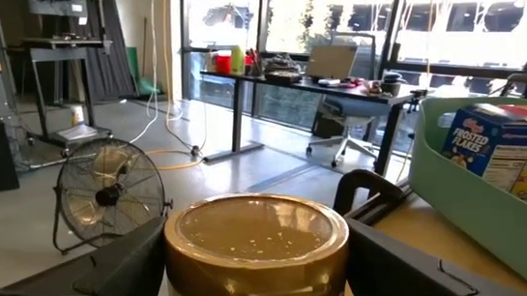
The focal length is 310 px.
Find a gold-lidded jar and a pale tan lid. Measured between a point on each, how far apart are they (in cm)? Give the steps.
Gold-lidded jar: at (257, 245), depth ≈ 9.3 cm
Pale tan lid: at (243, 228), depth ≈ 10.1 cm
Difference across the image ≈ 0.5 cm
Depth difference = 10.1 - 9.3 = 0.8 cm
Distance = √(difference across the image² + depth difference²) = √(0.5² + 0.8²) = 0.9 cm
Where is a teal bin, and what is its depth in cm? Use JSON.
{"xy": [482, 208], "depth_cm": 32.6}
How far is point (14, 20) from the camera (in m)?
3.16
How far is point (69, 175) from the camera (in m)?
1.55
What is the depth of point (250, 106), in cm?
430.9
